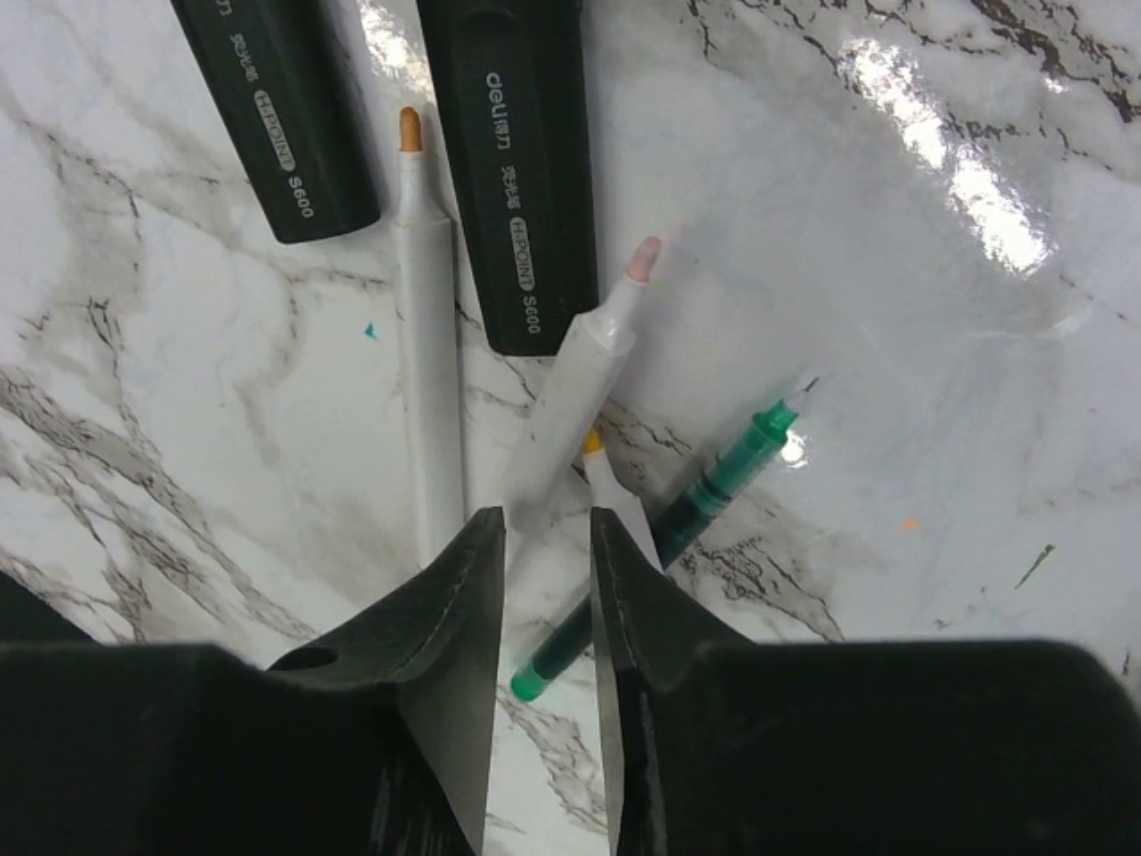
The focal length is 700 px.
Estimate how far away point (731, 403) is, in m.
0.151
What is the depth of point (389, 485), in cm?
18.3
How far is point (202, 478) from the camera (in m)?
0.196
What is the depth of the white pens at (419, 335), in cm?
15.4
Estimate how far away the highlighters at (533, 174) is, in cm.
12.8
